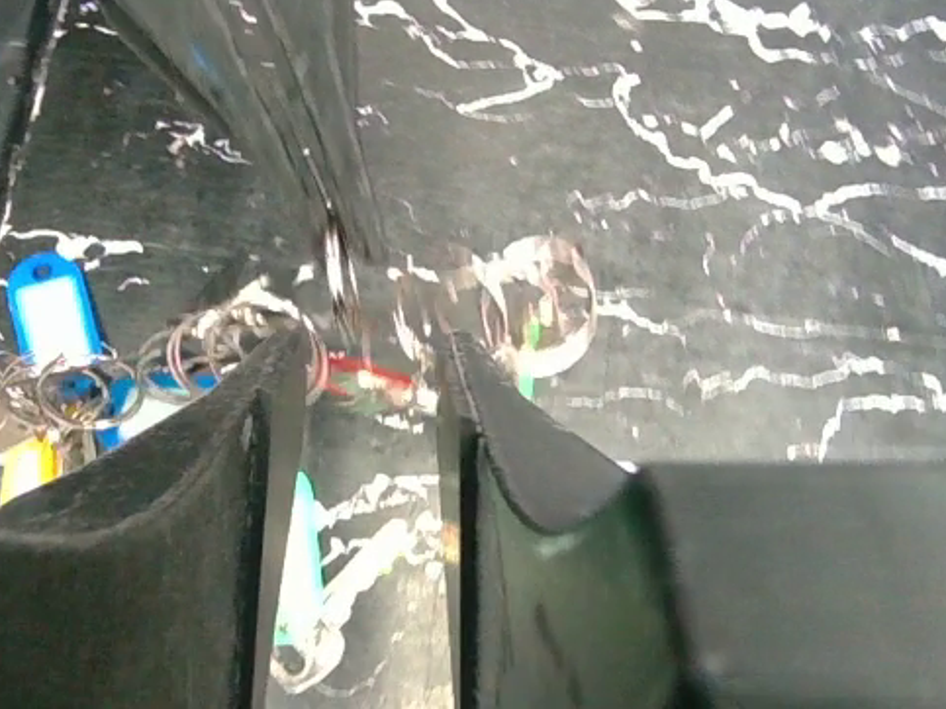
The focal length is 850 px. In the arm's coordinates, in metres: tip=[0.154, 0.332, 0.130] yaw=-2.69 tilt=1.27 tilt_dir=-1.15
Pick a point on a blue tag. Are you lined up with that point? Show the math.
Blue tag: pixel (46, 310)
Where the gripper would land, going straight down: (342, 455)
Offset right in the picture ~ -0.090 m
Offset up in the picture ~ 0.041 m
Picture right, in the arm's axes = (cos(yaw), sin(yaw)) = (cos(-2.69), sin(-2.69)) = (-0.900, -0.436)
Picture up, in the arm's axes = (-sin(yaw), cos(yaw)) = (0.436, -0.900)
Move = offset right * picture right + offset up * picture up = -0.090 * (-0.900, -0.436) + 0.041 * (0.436, -0.900) = (0.099, 0.002) m
New position = tip + move = (0.154, 0.332) + (0.099, 0.002) = (0.253, 0.334) m
Distance to move = sqrt(0.099**2 + 0.002**2) = 0.099 m
Lined up (within 0.02 m)? 0.099 >= 0.02, so no
